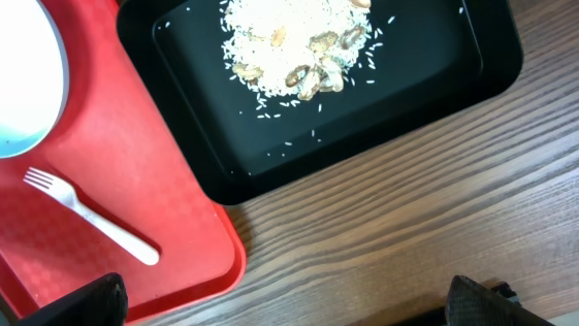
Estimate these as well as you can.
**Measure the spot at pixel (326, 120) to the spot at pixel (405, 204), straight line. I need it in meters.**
0.111m.

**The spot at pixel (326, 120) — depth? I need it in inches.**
11.9in.

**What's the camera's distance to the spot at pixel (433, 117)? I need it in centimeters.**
27.1cm.

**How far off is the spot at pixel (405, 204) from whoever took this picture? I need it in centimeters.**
32.1cm.

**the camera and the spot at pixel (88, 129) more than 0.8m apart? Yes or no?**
No.

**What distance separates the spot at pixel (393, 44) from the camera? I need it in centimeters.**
28.1cm.

